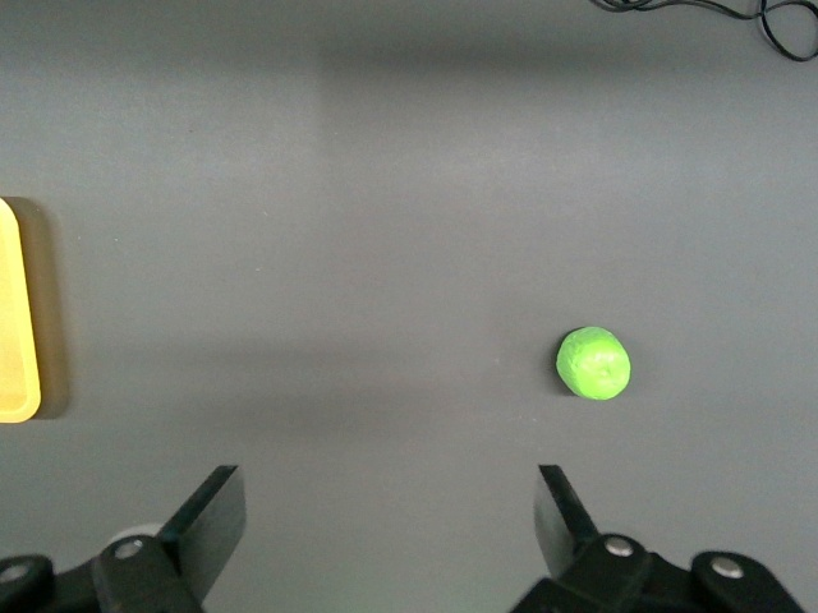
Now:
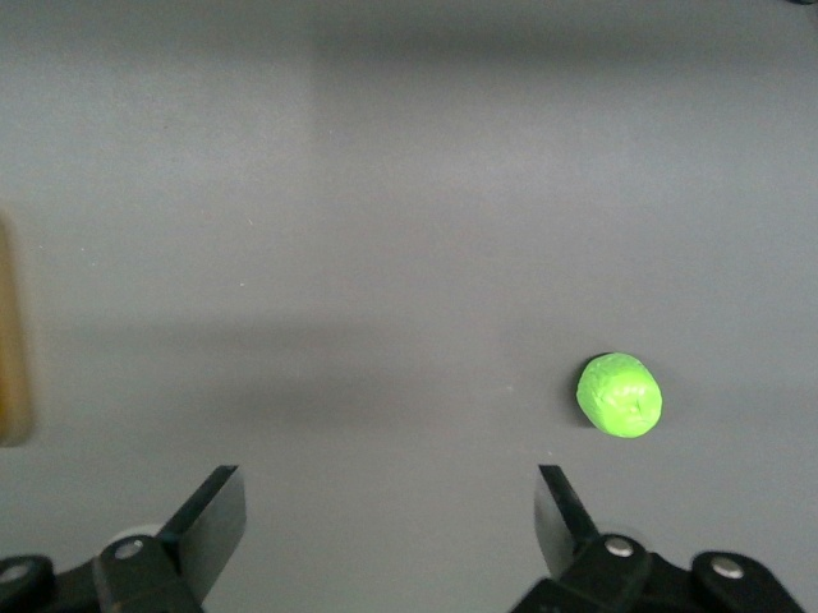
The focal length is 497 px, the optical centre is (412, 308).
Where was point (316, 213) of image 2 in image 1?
[323, 205]
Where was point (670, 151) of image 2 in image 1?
[634, 147]
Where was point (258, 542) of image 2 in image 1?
[272, 503]
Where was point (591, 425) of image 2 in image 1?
[567, 390]
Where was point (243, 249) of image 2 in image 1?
[259, 238]
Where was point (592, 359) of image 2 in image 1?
[570, 332]
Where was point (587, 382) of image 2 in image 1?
[564, 351]
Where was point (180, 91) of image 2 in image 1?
[204, 98]
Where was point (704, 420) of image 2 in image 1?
[672, 388]
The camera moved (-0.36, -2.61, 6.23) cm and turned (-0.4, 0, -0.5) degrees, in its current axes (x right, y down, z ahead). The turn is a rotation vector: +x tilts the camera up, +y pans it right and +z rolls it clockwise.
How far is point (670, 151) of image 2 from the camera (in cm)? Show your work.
Same point in image 1: (634, 147)
Lens distortion: small
Corrected for the turn = (634, 147) rotated by (0.4, 0, 0.5) degrees = (636, 145)
Shift in x = 636 − 670 = -34 px
Pixels from centre = 636 − 412 = 224 px
Depth = (focal length × move right − pixels from centre × move ahead) / shift = (497 × (-0.36) − 224 × 6.23) / (-34) = (-178.92 − 1395.52) / (-34) = -1574.44 / (-34) = 46.3 cm
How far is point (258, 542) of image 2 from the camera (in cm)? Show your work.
Same point in image 1: (272, 503)
Lens distortion: small
Corrected for the turn = (272, 503) rotated by (0.4, 0, 0.5) degrees = (271, 498)
Shift in y = 498 − 542 = -44 px
Pixels from centre = 498 − 308 = 190 px
Depth = (focal length × move down − pixels from centre × move ahead) / shift = (497 × (-2.61) − 190 × 6.23) / (-44) = (-1297.17 − 1183.7) / (-44) = -2480.87 / (-44) = 56.4 cm
